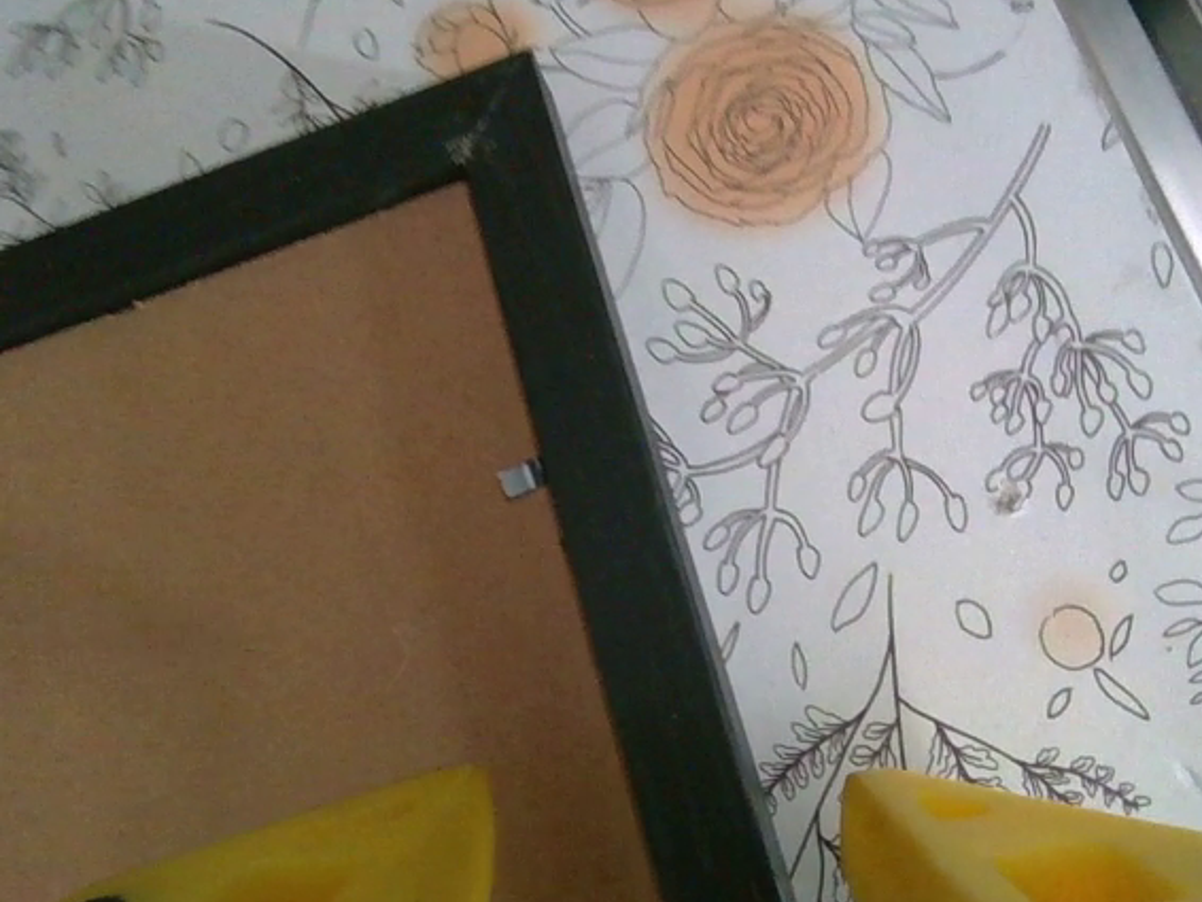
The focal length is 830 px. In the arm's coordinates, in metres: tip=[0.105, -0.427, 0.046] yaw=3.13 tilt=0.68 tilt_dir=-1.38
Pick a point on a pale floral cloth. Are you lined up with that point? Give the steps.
Pale floral cloth: pixel (984, 499)
Spot straight below the gripper: (726, 781)
Gap right in the image ≈ 0.039 m
Gap up in the image ≈ 0.039 m
Image right, in the arm's axes = (cos(yaw), sin(yaw)) = (cos(3.13), sin(3.13)) = (-1.000, 0.012)
Image up, in the arm's axes = (-sin(yaw), cos(yaw)) = (-0.012, -1.000)
Move = gap right × image right + gap up × image up = 0.039 × (-1.000, 0.012) + 0.039 × (-0.012, -1.000) = (-0.039, -0.039) m
New position = tip + move = (0.105, -0.427) + (-0.039, -0.039) = (0.066, -0.466) m
Length of the move = √((-0.039)² + (-0.039)²) = 0.055 m
Lined up (within 0.02 m)? 0.055 ≥ 0.02, so no
